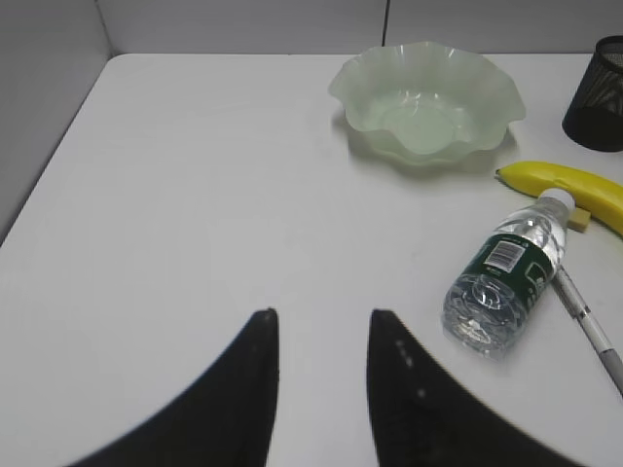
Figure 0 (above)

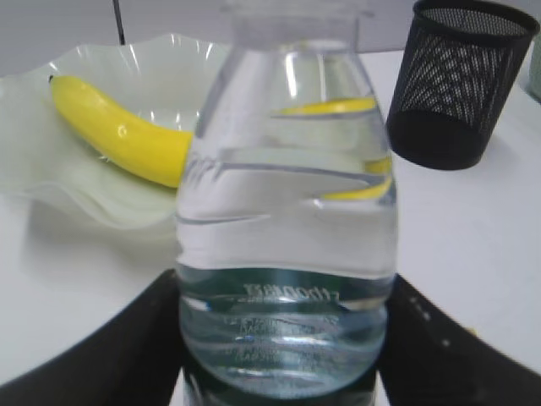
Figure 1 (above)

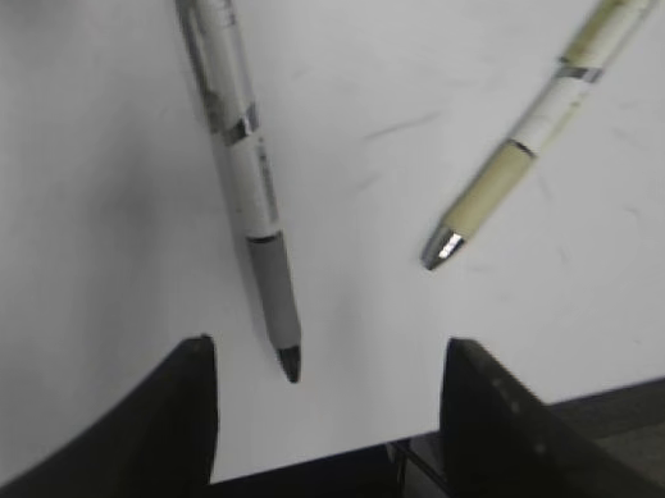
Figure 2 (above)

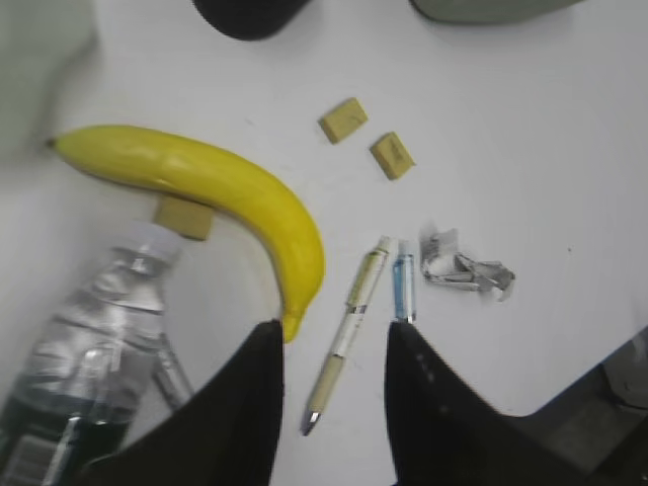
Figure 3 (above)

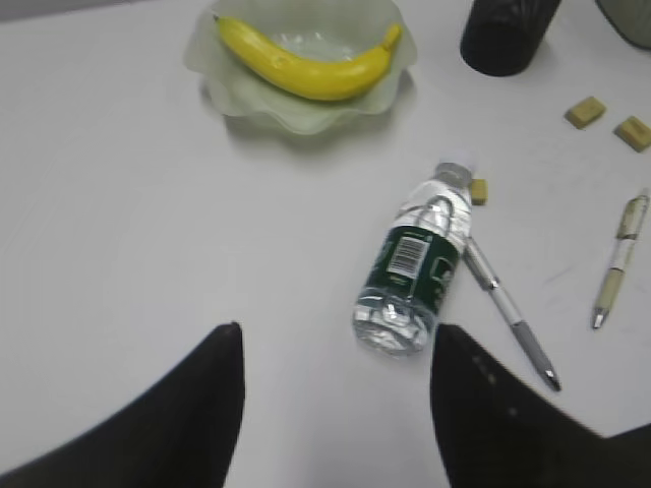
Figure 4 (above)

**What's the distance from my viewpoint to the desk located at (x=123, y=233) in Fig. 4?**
About 17.0 inches

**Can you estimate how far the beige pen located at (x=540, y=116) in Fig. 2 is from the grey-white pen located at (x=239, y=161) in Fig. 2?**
About 4.5 inches

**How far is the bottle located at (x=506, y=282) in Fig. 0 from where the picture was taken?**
About 14.0 inches

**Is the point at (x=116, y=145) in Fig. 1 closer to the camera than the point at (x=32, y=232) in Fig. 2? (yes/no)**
No

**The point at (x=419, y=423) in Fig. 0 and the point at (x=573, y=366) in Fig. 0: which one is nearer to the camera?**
The point at (x=419, y=423) in Fig. 0

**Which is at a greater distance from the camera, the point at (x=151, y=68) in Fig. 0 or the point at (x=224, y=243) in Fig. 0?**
The point at (x=151, y=68) in Fig. 0

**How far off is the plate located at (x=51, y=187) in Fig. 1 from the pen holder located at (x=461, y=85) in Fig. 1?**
About 10.0 inches

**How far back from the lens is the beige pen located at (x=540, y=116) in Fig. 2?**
About 9.2 inches

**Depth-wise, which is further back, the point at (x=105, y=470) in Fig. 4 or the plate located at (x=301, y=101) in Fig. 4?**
The plate located at (x=301, y=101) in Fig. 4

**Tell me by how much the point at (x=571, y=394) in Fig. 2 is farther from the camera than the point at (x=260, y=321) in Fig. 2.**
About 2.6 inches

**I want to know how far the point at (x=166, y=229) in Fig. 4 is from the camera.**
About 17.1 inches

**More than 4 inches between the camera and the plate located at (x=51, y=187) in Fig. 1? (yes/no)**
Yes

